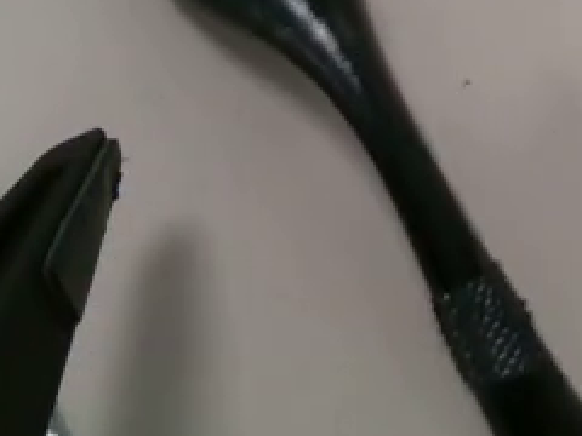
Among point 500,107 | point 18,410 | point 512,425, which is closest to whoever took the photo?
point 18,410

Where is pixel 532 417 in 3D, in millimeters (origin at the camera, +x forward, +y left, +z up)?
(138, -42, -35)

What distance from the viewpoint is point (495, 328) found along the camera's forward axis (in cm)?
14.2

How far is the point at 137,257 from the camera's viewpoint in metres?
0.164

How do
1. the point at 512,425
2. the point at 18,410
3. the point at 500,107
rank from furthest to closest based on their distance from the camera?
the point at 500,107 → the point at 512,425 → the point at 18,410

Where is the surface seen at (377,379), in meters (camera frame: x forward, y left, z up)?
(0.158, -0.017, -0.032)

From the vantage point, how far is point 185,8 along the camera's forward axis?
0.183 metres

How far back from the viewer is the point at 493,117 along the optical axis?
0.581 feet

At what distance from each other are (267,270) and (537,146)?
0.067m

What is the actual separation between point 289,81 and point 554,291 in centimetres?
7.4

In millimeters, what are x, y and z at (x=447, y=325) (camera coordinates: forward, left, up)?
(145, -28, -20)

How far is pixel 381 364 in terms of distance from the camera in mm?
159

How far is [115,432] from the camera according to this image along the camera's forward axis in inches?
6.02

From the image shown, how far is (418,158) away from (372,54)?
22 millimetres

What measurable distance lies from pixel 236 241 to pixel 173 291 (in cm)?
1.6

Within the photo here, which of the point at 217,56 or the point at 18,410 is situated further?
the point at 217,56

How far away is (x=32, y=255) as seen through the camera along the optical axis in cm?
9.6

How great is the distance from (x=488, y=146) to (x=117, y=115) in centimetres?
8.2

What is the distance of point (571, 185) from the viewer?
17.3 cm

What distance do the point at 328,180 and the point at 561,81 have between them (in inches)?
2.45

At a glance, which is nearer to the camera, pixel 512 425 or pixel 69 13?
pixel 512 425

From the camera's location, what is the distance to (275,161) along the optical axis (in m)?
0.172
